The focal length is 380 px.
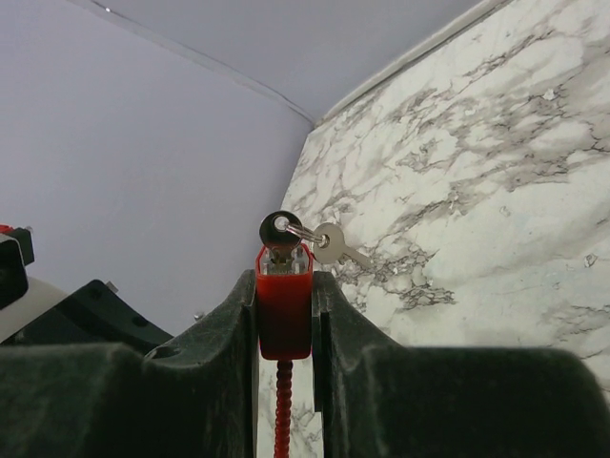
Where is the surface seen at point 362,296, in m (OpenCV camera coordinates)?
(0.063, 0.074, 0.426)

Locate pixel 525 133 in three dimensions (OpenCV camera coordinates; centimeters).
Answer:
(18.2, -8.1, 30.9)

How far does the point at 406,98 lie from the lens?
20.31 inches

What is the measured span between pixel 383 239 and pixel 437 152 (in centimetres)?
11.3

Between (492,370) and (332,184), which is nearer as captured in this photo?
(492,370)

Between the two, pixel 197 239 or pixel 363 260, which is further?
pixel 197 239

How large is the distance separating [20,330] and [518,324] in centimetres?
29.8

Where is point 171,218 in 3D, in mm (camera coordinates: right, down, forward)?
(-276, -26, 763)

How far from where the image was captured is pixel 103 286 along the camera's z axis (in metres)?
0.23

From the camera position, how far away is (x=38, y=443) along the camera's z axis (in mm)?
29

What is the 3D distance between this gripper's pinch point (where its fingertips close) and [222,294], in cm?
68.4

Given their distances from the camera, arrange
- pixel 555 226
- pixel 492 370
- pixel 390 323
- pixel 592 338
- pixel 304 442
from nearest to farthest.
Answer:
1. pixel 492 370
2. pixel 304 442
3. pixel 592 338
4. pixel 555 226
5. pixel 390 323

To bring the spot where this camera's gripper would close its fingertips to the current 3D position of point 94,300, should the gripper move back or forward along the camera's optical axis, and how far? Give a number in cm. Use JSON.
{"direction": "forward", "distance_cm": 7.4}

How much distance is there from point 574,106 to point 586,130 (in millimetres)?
28

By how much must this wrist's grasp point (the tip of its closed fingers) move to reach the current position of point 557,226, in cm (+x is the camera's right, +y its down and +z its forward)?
(17.8, -2.1, 10.5)

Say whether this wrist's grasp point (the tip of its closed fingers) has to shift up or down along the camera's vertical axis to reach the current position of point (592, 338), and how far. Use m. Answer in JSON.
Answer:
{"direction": "down", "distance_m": 0.043}

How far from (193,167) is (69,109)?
0.807 feet

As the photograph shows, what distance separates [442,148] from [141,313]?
0.63 m

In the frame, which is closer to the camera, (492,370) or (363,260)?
(492,370)

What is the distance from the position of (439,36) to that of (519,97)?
22.5 centimetres

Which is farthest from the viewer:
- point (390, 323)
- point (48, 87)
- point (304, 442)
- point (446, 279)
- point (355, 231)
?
point (48, 87)

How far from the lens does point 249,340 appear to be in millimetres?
81

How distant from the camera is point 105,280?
0.71m

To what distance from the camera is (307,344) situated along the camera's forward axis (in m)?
0.08

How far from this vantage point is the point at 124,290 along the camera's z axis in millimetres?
723

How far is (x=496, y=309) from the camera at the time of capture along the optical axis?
271mm

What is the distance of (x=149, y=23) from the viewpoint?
73.3 centimetres
